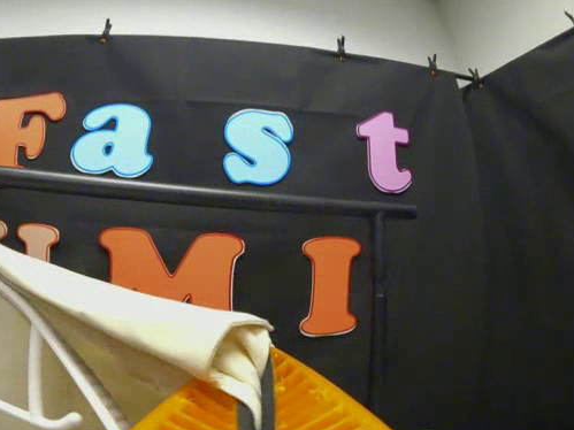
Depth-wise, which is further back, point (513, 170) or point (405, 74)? point (405, 74)
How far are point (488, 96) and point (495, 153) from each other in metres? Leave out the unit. 0.3
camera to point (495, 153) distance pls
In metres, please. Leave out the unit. 1.2
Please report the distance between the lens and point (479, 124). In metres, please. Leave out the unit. 1.3
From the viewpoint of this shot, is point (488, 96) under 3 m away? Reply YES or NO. YES
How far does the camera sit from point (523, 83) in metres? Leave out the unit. 1.1
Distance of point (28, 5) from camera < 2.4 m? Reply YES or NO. YES
